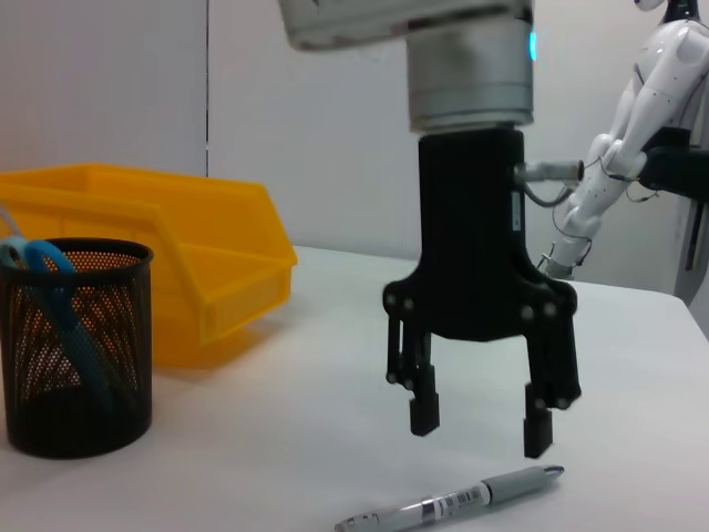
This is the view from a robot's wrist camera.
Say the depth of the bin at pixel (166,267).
It's 18 in away.

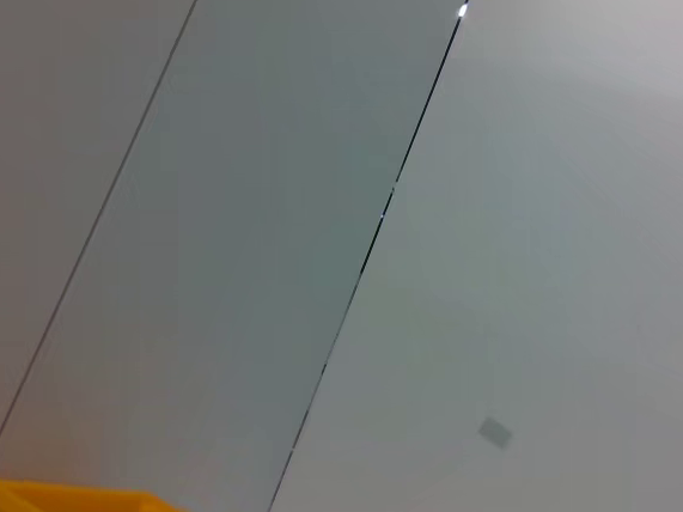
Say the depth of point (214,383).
It's 25 in away.

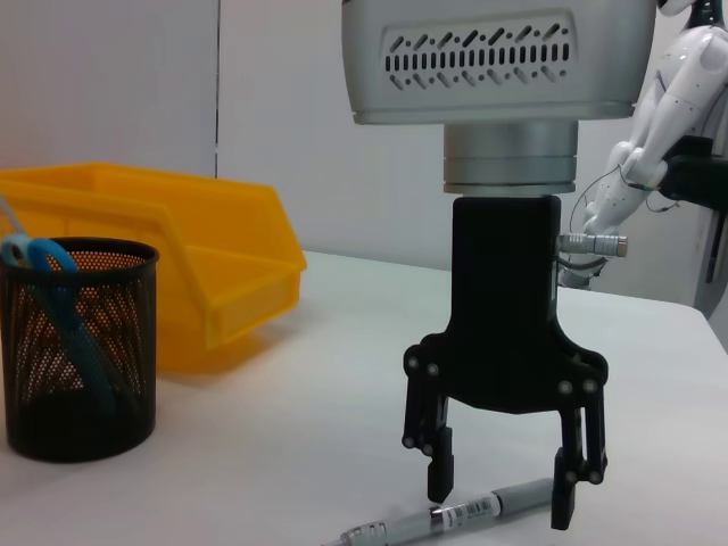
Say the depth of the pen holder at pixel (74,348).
It's 14 in away.

